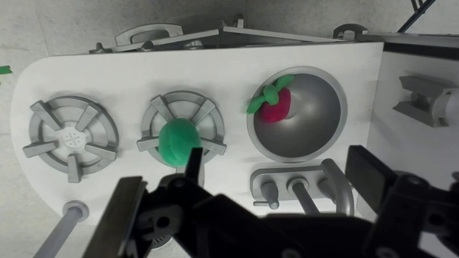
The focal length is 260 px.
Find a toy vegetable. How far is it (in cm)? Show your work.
Location: (278, 107)
Endpoints: (262, 121), (285, 75)
Span in pixels = √((285 - 262)² + (121 - 75)²) = 51 px
Physical span ≈ 7.9 cm
Distance from the camera = focal length · physical span / span in pixels = 260 · 7.9 / 51 = 40.3 cm
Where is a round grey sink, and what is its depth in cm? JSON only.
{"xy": [312, 140], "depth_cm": 43.6}
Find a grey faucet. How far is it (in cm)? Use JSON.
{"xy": [303, 191], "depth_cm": 40.8}
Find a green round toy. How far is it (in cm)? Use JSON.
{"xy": [179, 141], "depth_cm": 34.4}
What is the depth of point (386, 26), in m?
0.811
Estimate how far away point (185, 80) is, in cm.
39.2
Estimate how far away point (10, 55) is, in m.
0.829
